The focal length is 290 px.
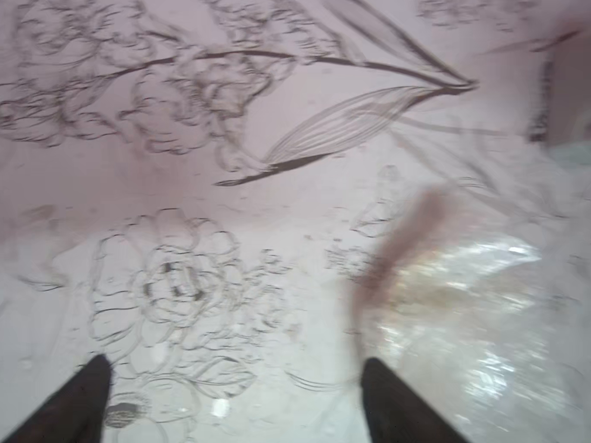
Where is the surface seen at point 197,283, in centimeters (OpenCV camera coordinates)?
(-7.1, 4.2, 20.1)

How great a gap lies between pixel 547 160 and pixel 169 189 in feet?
1.260

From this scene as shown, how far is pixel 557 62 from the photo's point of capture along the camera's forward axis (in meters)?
0.365

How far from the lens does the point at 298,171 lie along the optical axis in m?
0.238

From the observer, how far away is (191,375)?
0.196 metres

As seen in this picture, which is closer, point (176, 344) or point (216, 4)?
point (176, 344)

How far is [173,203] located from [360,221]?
153 mm

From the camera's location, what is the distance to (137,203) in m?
0.186

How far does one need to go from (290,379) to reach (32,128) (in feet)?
0.809

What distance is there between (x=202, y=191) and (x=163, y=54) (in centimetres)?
10.0

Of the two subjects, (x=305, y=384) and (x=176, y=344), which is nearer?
(x=176, y=344)

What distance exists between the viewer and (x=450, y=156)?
30.2cm

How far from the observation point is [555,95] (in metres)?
0.355

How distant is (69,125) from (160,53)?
8.2 centimetres

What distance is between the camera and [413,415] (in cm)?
7.8

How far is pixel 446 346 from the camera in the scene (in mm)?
287

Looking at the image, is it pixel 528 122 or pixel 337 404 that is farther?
pixel 528 122

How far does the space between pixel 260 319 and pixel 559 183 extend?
34.7 centimetres

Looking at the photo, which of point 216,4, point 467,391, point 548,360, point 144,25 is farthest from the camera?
point 548,360

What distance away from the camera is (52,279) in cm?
16.3

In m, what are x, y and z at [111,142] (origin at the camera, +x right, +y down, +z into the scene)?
(-0.128, -0.051, 0.180)

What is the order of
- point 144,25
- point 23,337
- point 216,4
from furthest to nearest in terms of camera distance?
point 216,4 → point 144,25 → point 23,337

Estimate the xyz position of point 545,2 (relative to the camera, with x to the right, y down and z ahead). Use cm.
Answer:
(27.3, -23.0, 37.1)
